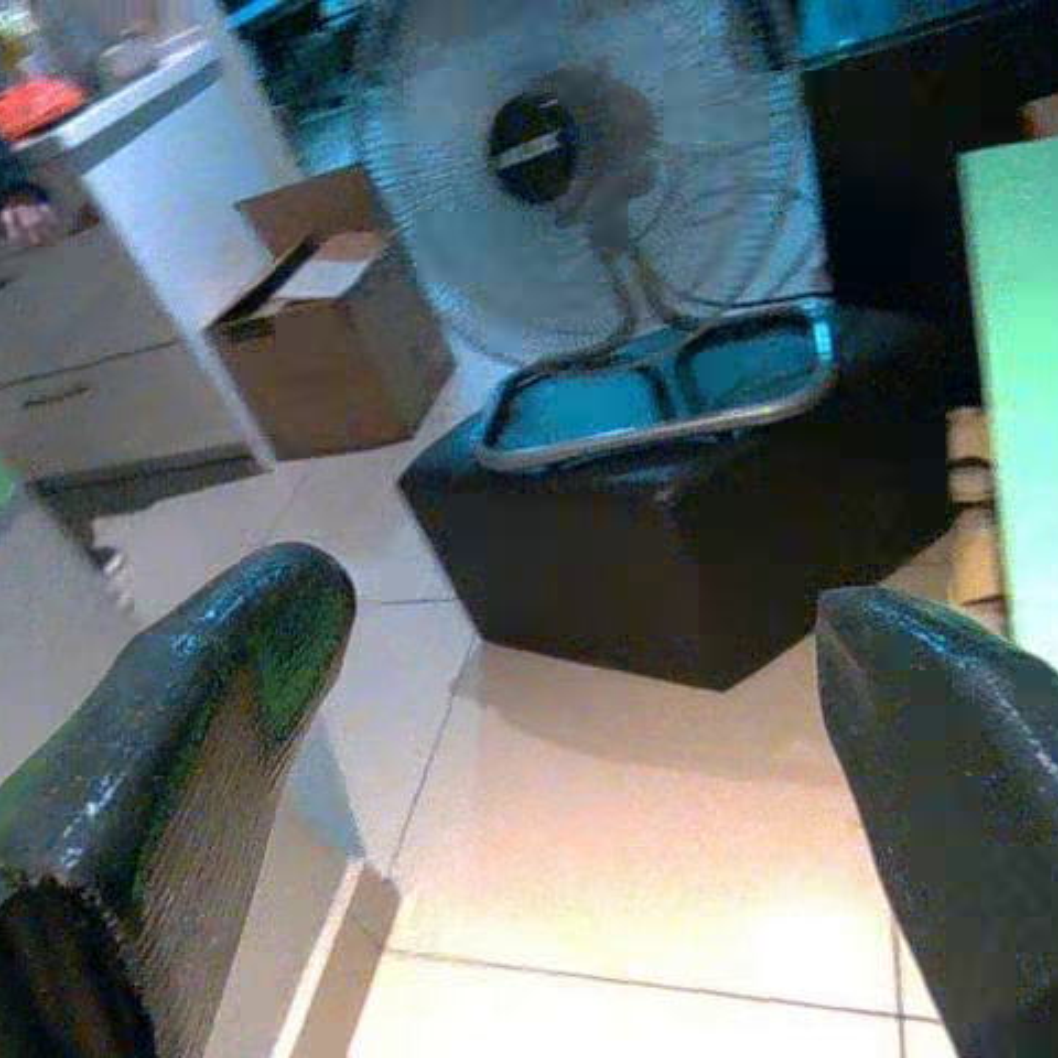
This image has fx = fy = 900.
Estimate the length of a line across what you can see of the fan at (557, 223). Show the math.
True size ≈ 37.6 cm
Opposite edges: (403, 241), (795, 197)
Apparent size = √((795 − 403)² + (241 − 197)²) = 394 px
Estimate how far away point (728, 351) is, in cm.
96.9
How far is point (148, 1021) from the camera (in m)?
0.064
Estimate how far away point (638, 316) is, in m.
0.958
